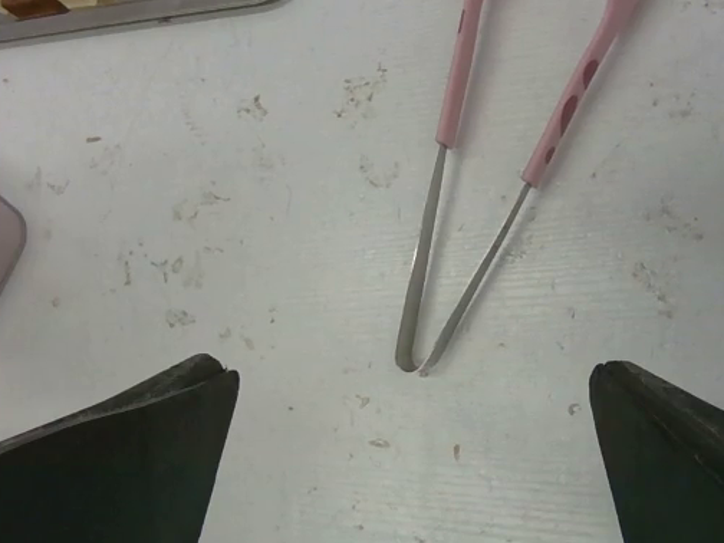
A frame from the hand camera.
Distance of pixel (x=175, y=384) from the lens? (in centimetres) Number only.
12.3
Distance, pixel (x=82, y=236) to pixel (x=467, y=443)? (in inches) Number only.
11.2
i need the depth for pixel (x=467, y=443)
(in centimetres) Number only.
30.8
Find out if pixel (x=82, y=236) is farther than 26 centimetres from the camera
yes
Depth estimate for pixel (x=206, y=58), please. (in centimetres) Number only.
40.1
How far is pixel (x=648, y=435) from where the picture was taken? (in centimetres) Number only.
10.8
